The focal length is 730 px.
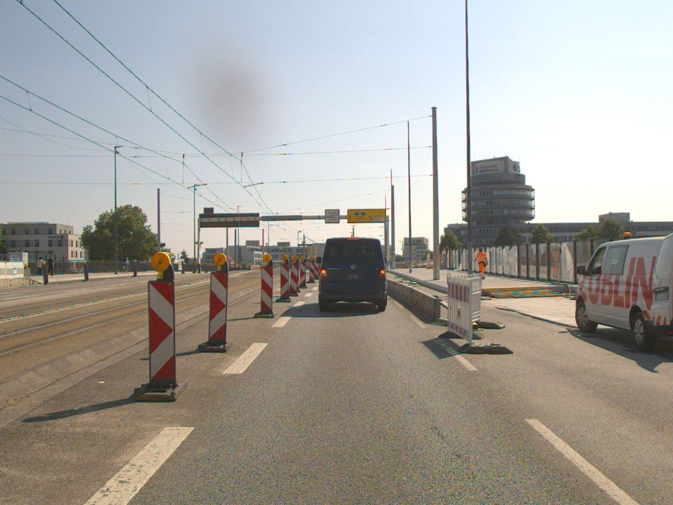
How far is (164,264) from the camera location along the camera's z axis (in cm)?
7731

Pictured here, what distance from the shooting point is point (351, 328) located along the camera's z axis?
15.2m

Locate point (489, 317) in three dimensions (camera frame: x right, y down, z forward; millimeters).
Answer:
(3926, 1590, 18460)

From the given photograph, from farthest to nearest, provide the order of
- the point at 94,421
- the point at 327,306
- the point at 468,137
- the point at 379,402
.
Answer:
the point at 468,137, the point at 327,306, the point at 379,402, the point at 94,421

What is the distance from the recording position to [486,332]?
14.7 meters

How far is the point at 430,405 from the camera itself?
736 centimetres

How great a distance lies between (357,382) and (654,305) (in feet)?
20.4

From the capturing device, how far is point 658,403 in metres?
7.59

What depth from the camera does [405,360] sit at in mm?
10645

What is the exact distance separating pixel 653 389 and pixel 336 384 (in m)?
3.76

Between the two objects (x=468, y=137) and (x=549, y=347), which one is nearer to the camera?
(x=549, y=347)

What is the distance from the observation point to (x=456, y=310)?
13209 millimetres

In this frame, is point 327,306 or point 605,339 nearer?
point 605,339

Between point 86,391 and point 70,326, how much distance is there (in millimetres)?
6434

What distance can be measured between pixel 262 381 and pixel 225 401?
1.25m

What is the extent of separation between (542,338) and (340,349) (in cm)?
427

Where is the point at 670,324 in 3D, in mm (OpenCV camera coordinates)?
(5291, 1092, 11345)

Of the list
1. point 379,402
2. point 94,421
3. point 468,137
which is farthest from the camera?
point 468,137

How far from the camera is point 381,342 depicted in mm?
12718

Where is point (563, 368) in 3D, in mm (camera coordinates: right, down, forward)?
(3143, 1535, 9965)

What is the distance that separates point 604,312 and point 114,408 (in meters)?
10.7

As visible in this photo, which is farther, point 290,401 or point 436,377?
point 436,377

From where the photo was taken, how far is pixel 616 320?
14.0 metres
